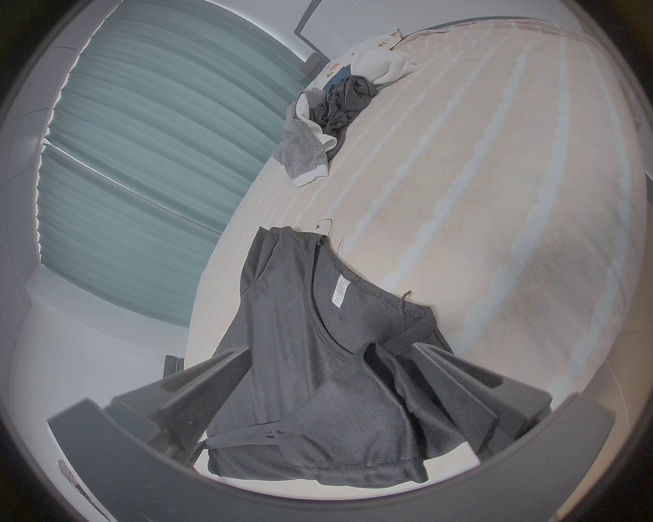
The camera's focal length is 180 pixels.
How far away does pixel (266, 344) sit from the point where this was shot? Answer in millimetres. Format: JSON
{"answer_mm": 251}
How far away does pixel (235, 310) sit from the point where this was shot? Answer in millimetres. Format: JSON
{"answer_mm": 408}
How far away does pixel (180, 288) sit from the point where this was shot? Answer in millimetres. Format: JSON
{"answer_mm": 1713}
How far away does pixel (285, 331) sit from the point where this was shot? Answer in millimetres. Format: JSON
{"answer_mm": 231}
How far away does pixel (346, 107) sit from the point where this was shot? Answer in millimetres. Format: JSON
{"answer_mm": 339}
